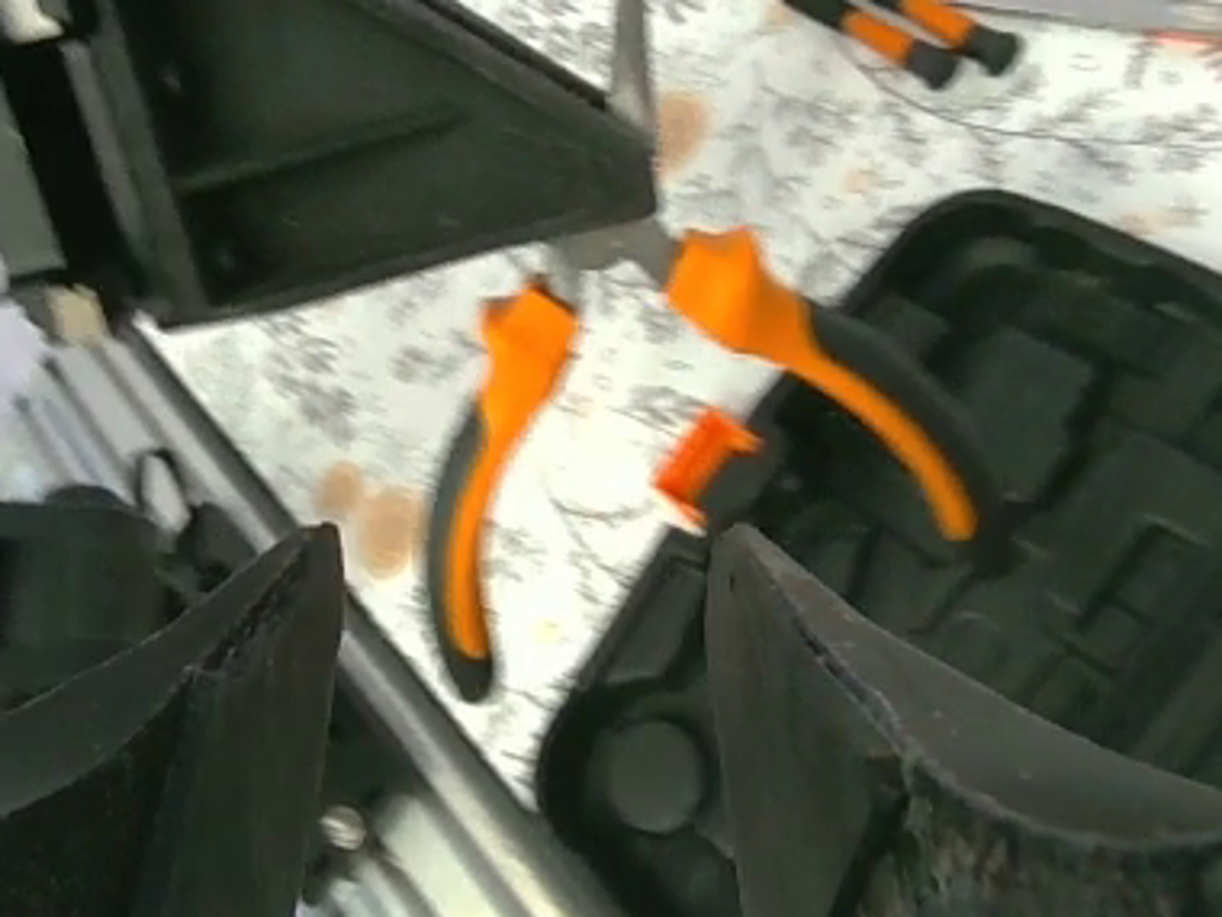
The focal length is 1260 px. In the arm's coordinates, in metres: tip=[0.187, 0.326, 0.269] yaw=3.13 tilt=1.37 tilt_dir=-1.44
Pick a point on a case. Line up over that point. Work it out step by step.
Case: pixel (1204, 561)
Going straight down, the gripper lands at: (1076, 814)
Gap right in the image ~ 0.048 m
Gap up in the image ~ 0.057 m
Image right, in the arm's axes = (cos(yaw), sin(yaw)) = (cos(3.13), sin(3.13)) = (-1.000, 0.012)
Image up, in the arm's axes = (-sin(yaw), cos(yaw)) = (-0.012, -1.000)
Move = gap right * image right + gap up * image up = 0.048 * (-1.000, 0.012) + 0.057 * (-0.012, -1.000) = (-0.049, -0.056) m
New position = tip + move = (0.187, 0.326) + (-0.049, -0.056) = (0.138, 0.270) m
Distance to move = sqrt((-0.049)**2 + (-0.056)**2) = 0.074 m
Lined up to begin with (within 0.02 m)? 0.074 >= 0.02, so no
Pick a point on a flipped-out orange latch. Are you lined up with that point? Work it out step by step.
Flipped-out orange latch: pixel (718, 435)
Going straight down, the gripper lands at: (1076, 814)
Gap right in the image ~ -0.096 m
Gap up in the image ~ 0.135 m
Image right, in the arm's axes = (cos(yaw), sin(yaw)) = (cos(3.13), sin(3.13)) = (-1.000, 0.012)
Image up, in the arm's axes = (-sin(yaw), cos(yaw)) = (-0.012, -1.000)
Move = gap right * image right + gap up * image up = -0.096 * (-1.000, 0.012) + 0.135 * (-0.012, -1.000) = (0.094, -0.136) m
New position = tip + move = (0.187, 0.326) + (0.094, -0.136) = (0.281, 0.190) m
Distance to move = sqrt(0.094**2 + (-0.136)**2) = 0.165 m
Lined up (within 0.02 m)? 0.165 >= 0.02, so no
